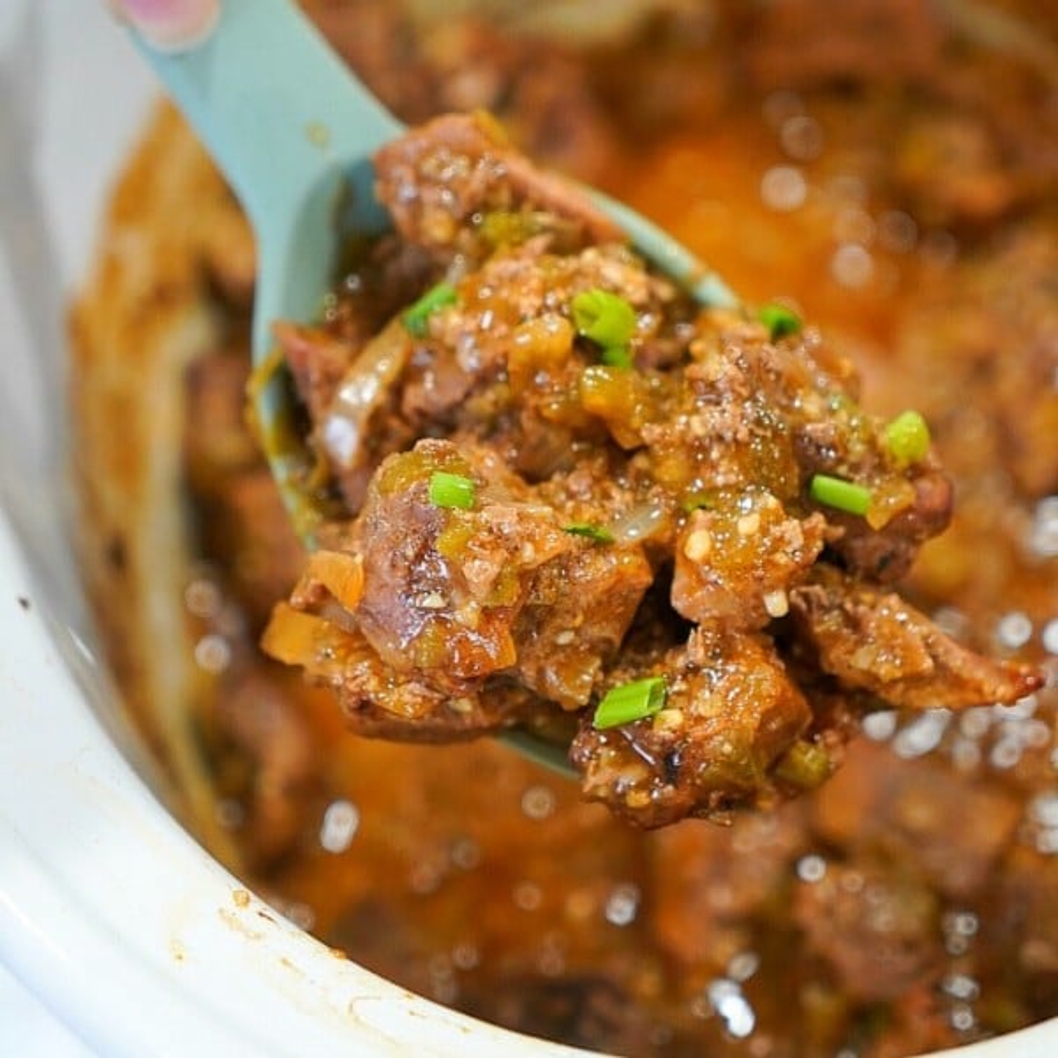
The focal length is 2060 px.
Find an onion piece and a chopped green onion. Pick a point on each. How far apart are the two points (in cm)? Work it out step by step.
Onion piece: pixel (364, 395), depth ≈ 24.1 cm
Chopped green onion: pixel (630, 702), depth ≈ 21.7 cm
Difference in the image plane ≈ 4.5 cm
Depth difference = 24.1 − 21.7 = 2.4 cm
Straight-line distance = √(difference in the image plane² + depth difference²) = √(4.5² + 2.4²) = 5.1 cm
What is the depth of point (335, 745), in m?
0.30
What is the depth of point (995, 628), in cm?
29.6
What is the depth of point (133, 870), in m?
0.20
